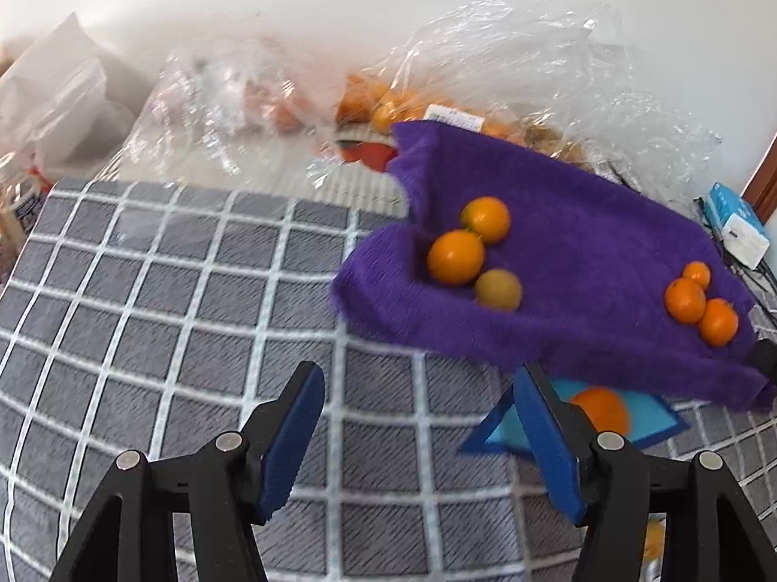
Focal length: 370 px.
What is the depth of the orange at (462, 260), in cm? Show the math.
Real span ≈ 3.1 cm
Endpoints: (432, 245), (480, 269)
Apparent span = √((480 − 432)² + (269 − 245)²) = 54 px
Depth = focal length × real span ÷ apparent span = 370 × 3.1 ÷ 54 = 21.2 cm
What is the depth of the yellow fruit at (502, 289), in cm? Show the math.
Real span ≈ 2.8 cm
Endpoints: (475, 284), (522, 293)
Apparent span = √((522 − 475)² + (293 − 284)²) = 48 px
Depth = focal length × real span ÷ apparent span = 370 × 2.8 ÷ 48 = 21.6 cm
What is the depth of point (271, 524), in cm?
11.5
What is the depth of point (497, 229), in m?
0.241
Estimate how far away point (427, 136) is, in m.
0.285
